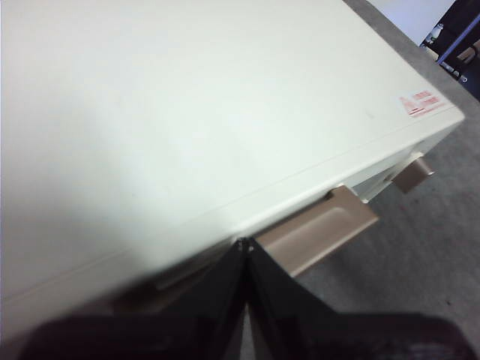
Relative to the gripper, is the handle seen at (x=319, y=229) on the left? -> no
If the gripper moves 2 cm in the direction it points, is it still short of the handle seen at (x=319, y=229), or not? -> yes
